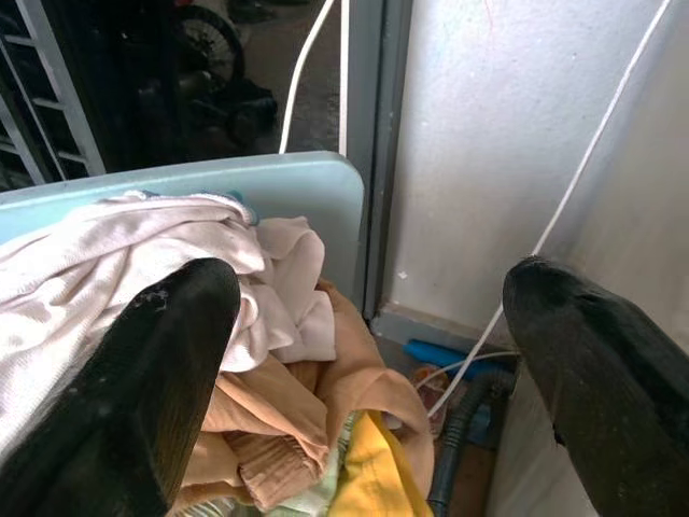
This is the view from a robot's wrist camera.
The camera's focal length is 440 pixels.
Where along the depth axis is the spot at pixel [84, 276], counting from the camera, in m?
0.209
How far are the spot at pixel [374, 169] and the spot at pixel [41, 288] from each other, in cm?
63.2
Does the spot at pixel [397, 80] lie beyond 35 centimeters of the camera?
Yep.
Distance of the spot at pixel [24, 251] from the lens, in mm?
225
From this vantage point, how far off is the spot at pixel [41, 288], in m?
0.200
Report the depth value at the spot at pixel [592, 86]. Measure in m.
0.627
